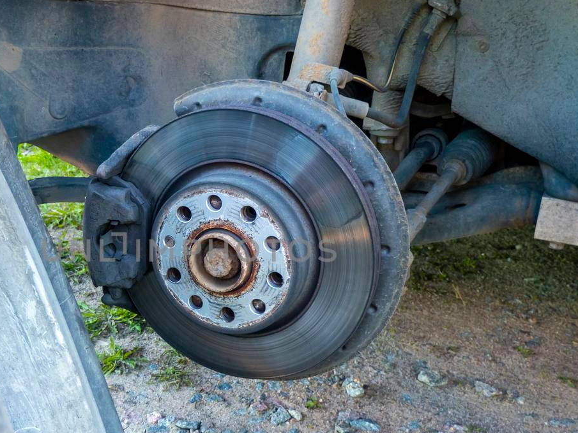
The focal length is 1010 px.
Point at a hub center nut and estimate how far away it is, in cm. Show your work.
Position in the image: (220, 260)
Edges: (198, 235), (241, 285)
Apparent size = √((241 - 198)² + (285 - 235)²) = 66 px
Real size ≈ 6.3 cm
Distance = focal length × real size / apparent size = 1010 × 6.3 / 66 = 96.4 cm
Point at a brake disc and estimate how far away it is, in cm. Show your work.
Position in the image: (264, 235)
Edges: (197, 92), (327, 366)
Apparent size = √((327 - 197)² + (366 - 92)²) = 303 px
Real size ≈ 29.2 cm
Distance = focal length × real size / apparent size = 1010 × 29.2 / 303 = 97.3 cm
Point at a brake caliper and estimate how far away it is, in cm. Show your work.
Position in the image: (117, 228)
Edges: (113, 305), (127, 140)
Apparent size = √((127 - 113)² + (305 - 140)²) = 166 px
Real size ≈ 17.2 cm
Distance = focal length × real size / apparent size = 1010 × 17.2 / 166 = 104.7 cm
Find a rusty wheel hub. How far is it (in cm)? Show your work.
Position in the image: (233, 248)
Edges: (221, 167), (246, 330)
Apparent size = √((246 - 221)² + (330 - 167)²) = 165 px
Real size ≈ 15.8 cm
Distance = focal length × real size / apparent size = 1010 × 15.8 / 165 = 96.7 cm
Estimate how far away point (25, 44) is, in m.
1.220
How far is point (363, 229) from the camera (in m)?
0.949
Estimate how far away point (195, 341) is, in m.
1.063
